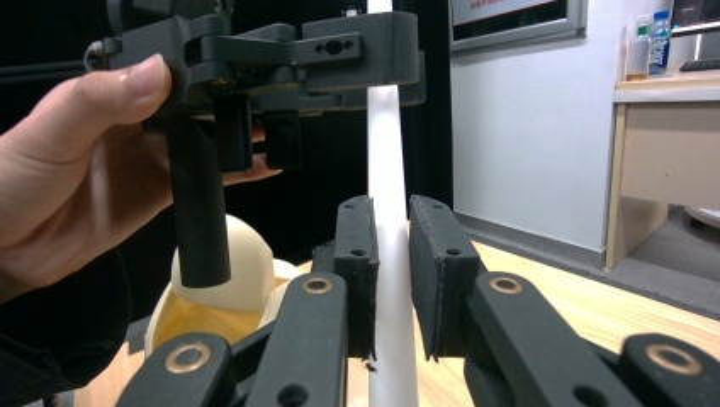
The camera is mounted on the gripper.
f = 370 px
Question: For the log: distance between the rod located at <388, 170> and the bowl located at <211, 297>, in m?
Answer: 0.187 metres

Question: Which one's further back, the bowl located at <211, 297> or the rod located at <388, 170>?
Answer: the bowl

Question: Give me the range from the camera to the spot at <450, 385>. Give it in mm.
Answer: 371 millimetres

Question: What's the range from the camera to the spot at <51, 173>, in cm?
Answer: 15.3 centimetres

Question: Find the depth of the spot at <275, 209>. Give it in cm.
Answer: 155.5 centimetres

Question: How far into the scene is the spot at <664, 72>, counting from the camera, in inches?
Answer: 49.7 inches

